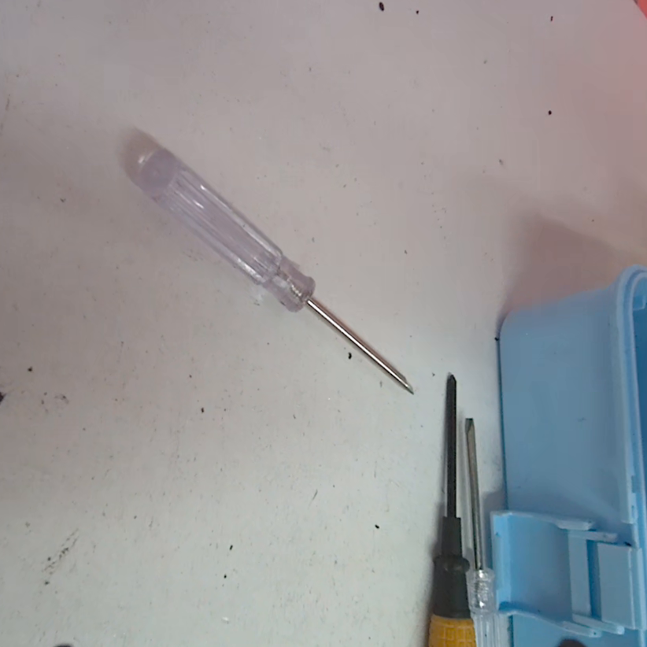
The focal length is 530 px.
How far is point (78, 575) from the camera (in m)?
0.166
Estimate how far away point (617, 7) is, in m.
0.426
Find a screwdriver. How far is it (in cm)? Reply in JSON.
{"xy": [171, 183], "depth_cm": 19.3}
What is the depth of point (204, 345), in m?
0.196
